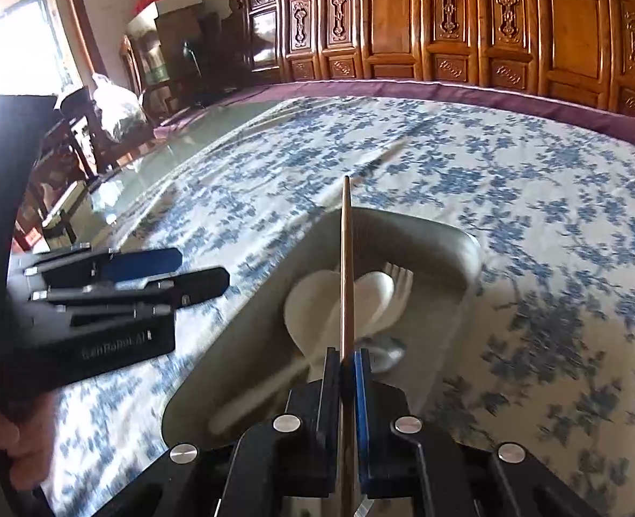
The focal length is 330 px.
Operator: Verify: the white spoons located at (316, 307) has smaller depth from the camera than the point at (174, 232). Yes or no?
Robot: Yes.
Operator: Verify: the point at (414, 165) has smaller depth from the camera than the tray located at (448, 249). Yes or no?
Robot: No.
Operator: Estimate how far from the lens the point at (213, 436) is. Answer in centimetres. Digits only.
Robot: 18.0
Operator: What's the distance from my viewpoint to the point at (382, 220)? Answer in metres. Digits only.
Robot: 0.239
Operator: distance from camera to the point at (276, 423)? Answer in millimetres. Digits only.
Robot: 76
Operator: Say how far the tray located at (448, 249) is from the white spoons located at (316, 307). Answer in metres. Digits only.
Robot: 0.099
